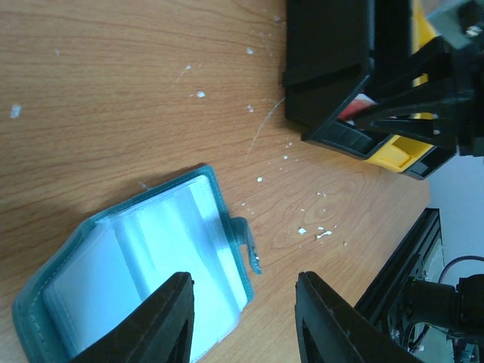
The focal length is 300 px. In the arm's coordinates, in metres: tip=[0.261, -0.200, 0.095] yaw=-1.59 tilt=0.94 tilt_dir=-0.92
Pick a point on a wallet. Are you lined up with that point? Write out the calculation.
Wallet: at (175, 228)
Where the gripper would land if it went straight down: (140, 264)
Offset right in the image ~ 0.021 m
Offset up in the image ~ 0.016 m
Image right, in the arm's axes = (cos(yaw), sin(yaw)) = (cos(-1.59), sin(-1.59)) = (-0.019, -1.000)
Image up, in the arm's axes = (-sin(yaw), cos(yaw)) = (1.000, -0.019)
Move = offset right * image right + offset up * image up = 0.021 * (-0.019, -1.000) + 0.016 * (1.000, -0.019) = (0.016, -0.021) m
Target = tip + move = (0.261, -0.200) + (0.016, -0.021) = (0.277, -0.221) m
Distance to move = sqrt(0.016**2 + (-0.021)**2) = 0.026 m
Lined up (within 0.02 m)? 0.026 >= 0.02, so no
